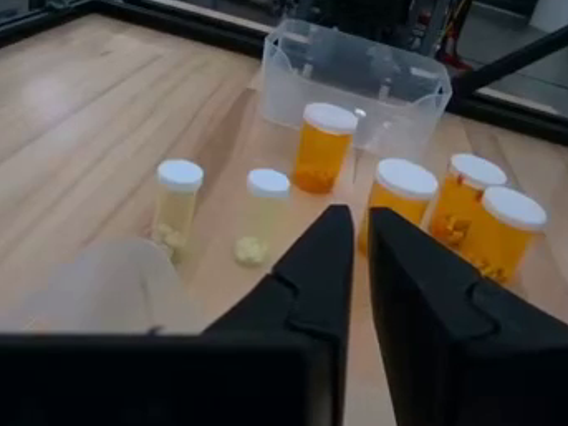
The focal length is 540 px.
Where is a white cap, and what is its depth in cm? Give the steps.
Location: (403, 176)
Endpoints: (378, 170), (436, 189)
Size in the image = sqrt((436 - 378)^2 + (189 - 170)^2) = 61 px
Real size ≈ 4.3 cm
Distance from the camera = focal length * real size / size in the image = 540 * 4.3 / 61 = 38.1 cm
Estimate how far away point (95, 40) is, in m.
0.656
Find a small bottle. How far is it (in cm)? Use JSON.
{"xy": [267, 181], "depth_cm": 33.7}
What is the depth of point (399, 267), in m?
0.080
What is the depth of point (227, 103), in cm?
58.8
